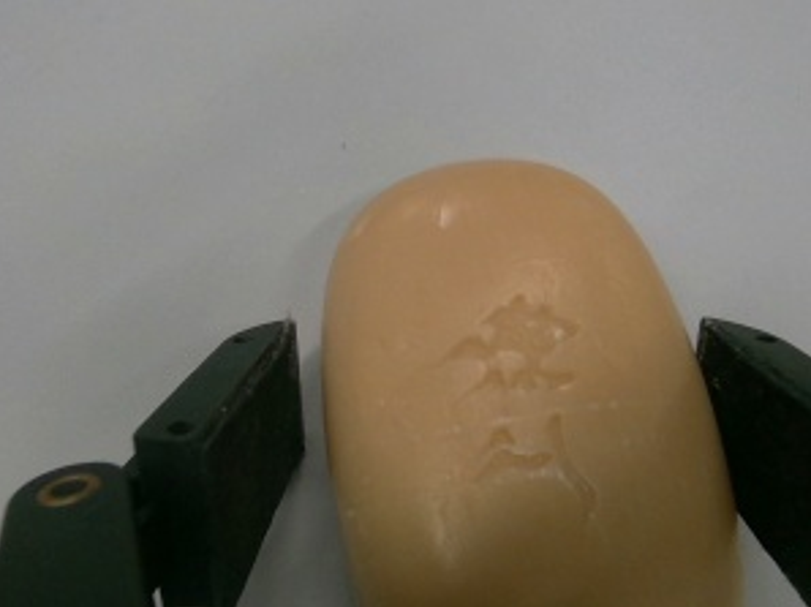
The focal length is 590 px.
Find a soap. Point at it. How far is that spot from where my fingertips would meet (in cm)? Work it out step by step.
Where the fingertips would meet: pixel (486, 363), depth ≈ 11.4 cm
Soap: pixel (526, 455), depth ≈ 7.7 cm
Ahead = object depth − fingertip depth = 7.7 − 11.4 = -3.7 cm
Right of the fingertips ≈ 0.2 cm
Down from the fingertips ≈ 1.0 cm
Total distance = √(ahead² + right² + down²) = √((-3.7)² + 0.2² + 1.0²) = 3.8 cm
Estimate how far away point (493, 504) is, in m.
0.075
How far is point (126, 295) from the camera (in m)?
0.111
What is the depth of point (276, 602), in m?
0.093
